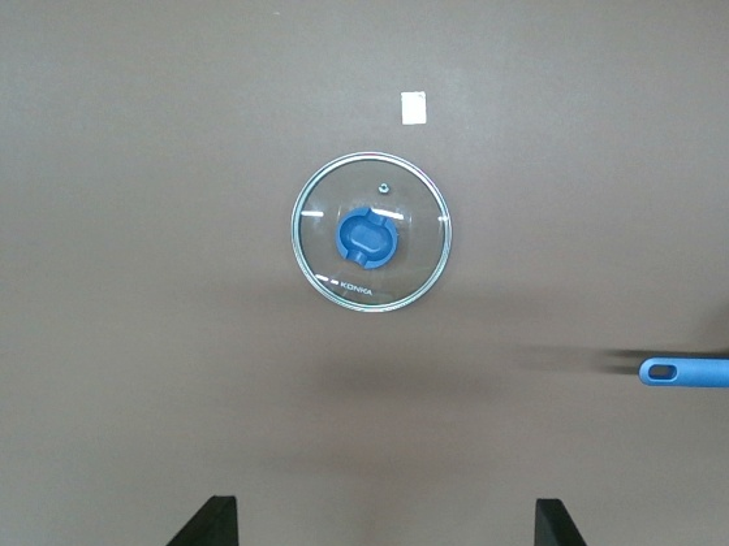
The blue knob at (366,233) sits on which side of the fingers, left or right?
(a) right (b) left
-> (b) left
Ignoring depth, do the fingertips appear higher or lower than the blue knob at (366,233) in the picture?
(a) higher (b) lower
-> (b) lower
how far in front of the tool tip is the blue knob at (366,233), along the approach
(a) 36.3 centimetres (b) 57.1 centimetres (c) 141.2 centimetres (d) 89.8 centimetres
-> (a) 36.3 centimetres
